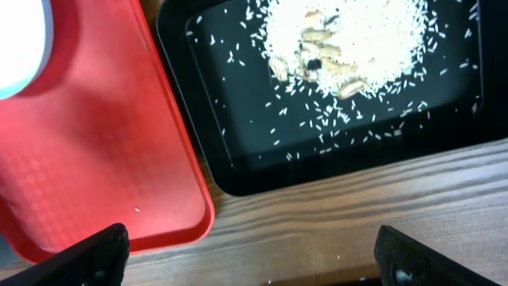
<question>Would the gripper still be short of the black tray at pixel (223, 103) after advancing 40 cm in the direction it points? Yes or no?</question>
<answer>no</answer>
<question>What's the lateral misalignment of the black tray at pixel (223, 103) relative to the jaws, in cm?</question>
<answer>3.0 to the left</answer>
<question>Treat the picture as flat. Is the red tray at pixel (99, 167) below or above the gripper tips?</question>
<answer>above</answer>
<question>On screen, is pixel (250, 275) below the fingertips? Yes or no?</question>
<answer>yes</answer>
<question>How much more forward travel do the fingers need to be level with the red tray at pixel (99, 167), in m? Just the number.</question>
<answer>0.190</answer>
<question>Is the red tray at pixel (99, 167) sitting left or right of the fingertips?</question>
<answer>left</answer>
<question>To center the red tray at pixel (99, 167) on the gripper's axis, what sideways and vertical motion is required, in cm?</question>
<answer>18.1 to the left / 8.2 down</answer>
